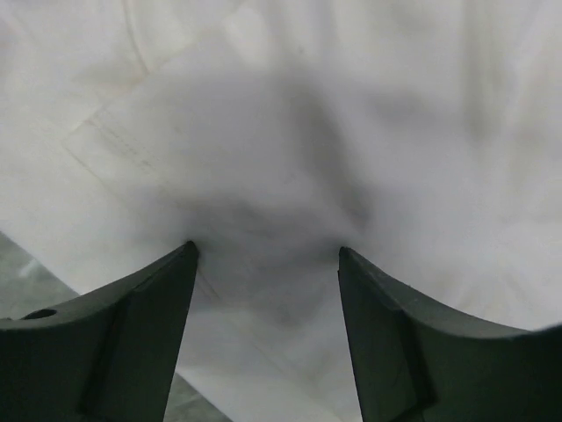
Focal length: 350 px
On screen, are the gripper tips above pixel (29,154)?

nope

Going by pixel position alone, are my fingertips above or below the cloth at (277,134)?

below

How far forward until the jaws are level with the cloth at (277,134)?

approx. 33 millimeters

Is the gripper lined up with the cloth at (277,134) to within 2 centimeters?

nope

